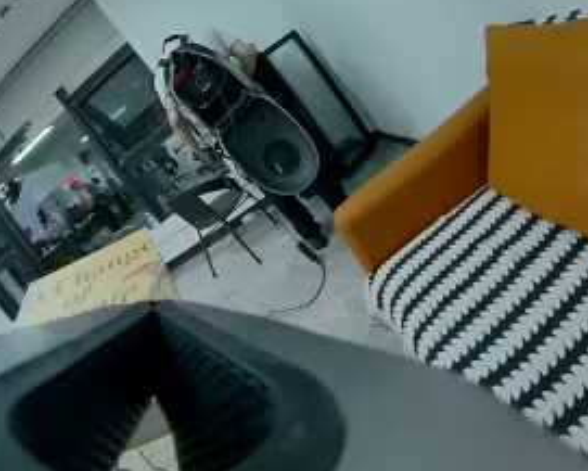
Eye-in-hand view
closest to lens, the spot at pixel (400, 296) or the spot at pixel (14, 302) ... The spot at pixel (400, 296)
the spot at pixel (74, 294) depth ... 0.280 meters
depth reading for the spot at pixel (22, 200) ... 2.533 meters
the spot at pixel (135, 259) depth value ... 0.307 meters
the spot at pixel (450, 142) camera distance ... 0.837 meters
viewer distance to the spot at pixel (198, 285) ... 2.307 meters
line length the spot at pixel (14, 302) to the spot at pixel (135, 259) ... 4.025 meters
